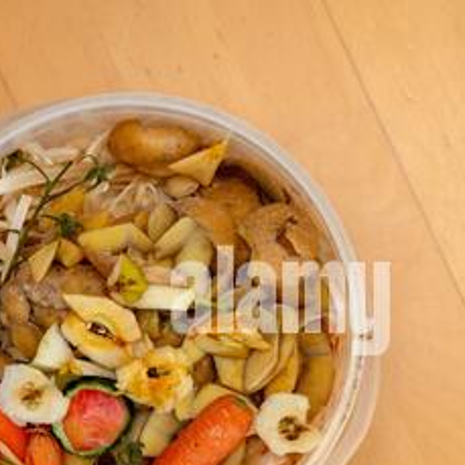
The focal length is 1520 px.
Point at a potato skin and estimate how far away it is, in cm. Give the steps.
Location: (151, 143)
Edges: (110, 141), (197, 145)
Apparent span = √((197 - 110)² + (145 - 141)²) = 87 px
Actual span ≈ 4.0 cm
Depth = focal length × actual span / apparent span = 1520 × 4.0 / 87 = 69.9 cm
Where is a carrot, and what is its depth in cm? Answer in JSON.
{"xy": [193, 453], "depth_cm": 68.5}
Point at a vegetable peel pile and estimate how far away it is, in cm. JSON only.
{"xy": [120, 338], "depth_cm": 68.6}
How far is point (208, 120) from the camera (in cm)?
71.3
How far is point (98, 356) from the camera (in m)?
0.684
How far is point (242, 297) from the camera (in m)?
0.692
